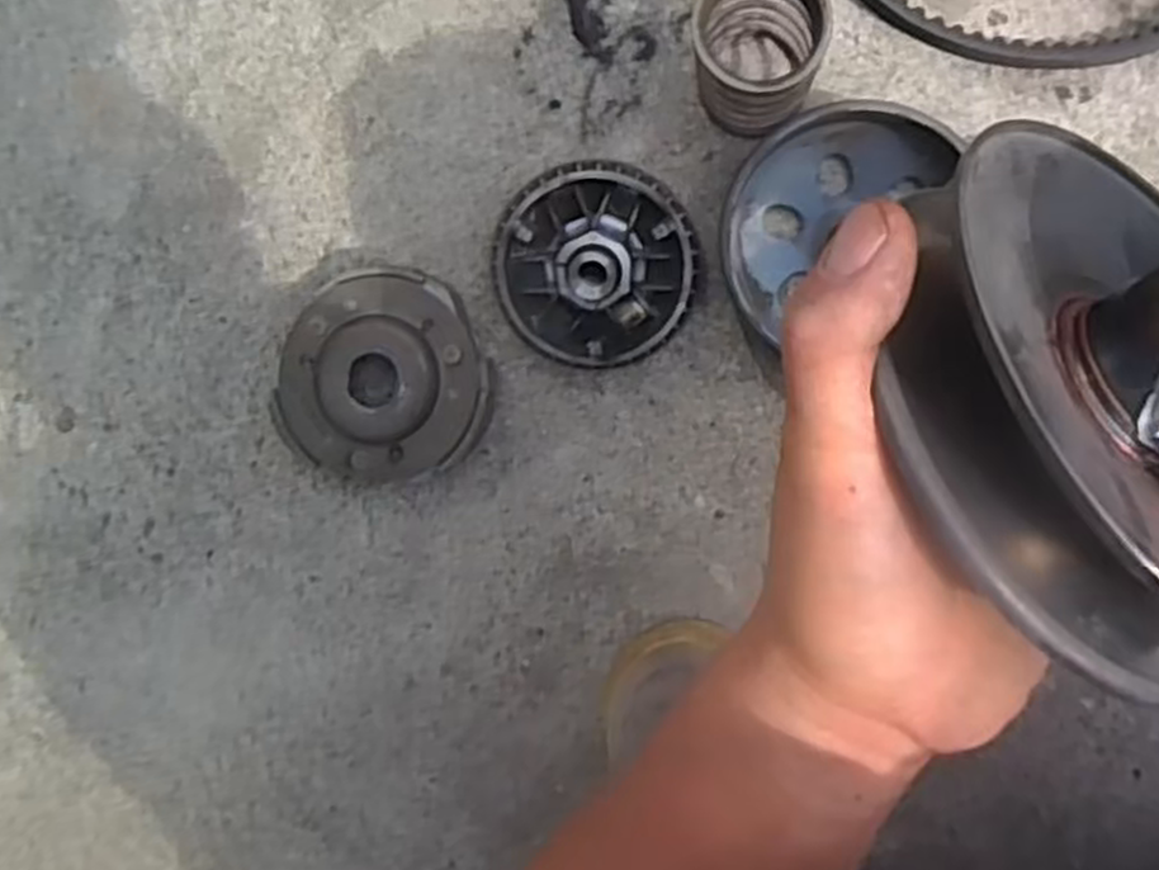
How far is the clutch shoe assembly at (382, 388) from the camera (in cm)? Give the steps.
Endpoints: (271, 389), (493, 388)
Real size ≈ 11.7 cm
Apparent size = √((493 − 271)² + (389 − 388)²) = 222 px
Focal length ≈ 990 px
Distance = focal length × real size / apparent size = 990 × 11.7 / 222 = 52.2 cm
